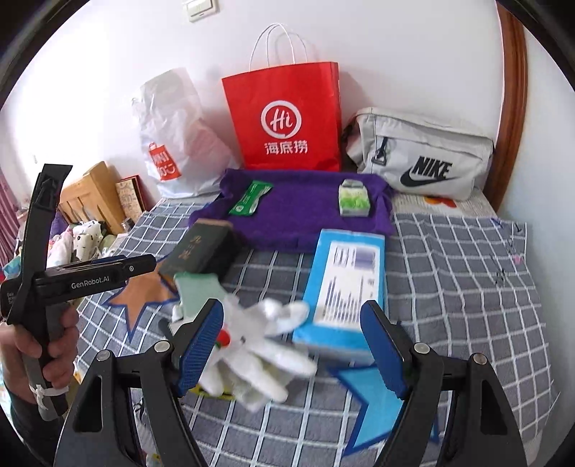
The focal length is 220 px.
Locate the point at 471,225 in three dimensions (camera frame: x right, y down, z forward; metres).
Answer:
(0.366, -0.039, 0.343)

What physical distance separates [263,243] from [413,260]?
23.9 centimetres

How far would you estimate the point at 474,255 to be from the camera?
0.296 meters

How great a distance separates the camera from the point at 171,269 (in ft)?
0.912

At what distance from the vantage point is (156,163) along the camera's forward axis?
1.436ft

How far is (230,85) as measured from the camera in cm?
36.1

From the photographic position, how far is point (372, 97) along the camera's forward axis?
42.1 cm

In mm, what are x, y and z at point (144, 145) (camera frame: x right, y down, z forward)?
(-353, -238, 405)

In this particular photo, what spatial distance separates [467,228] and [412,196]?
0.143 meters

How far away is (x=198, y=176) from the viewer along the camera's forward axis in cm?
46.5

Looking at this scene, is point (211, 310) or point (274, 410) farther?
point (274, 410)

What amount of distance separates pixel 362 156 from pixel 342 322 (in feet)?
1.221

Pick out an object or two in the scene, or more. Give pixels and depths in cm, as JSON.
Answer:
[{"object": "small green tissue pack", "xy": [354, 199], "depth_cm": 39.2}, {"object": "green wipes pack", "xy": [250, 199], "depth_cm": 46.1}, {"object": "purple cloth", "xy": [306, 212], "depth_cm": 41.6}, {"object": "red paper bag", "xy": [288, 118], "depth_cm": 39.6}, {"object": "light blue box", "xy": [345, 287], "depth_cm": 23.3}]

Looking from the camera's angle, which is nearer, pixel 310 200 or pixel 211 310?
pixel 211 310

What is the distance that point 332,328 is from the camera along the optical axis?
0.203 m

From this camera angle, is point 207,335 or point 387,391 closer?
point 207,335

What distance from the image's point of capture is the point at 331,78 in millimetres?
322

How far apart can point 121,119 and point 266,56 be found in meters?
0.592
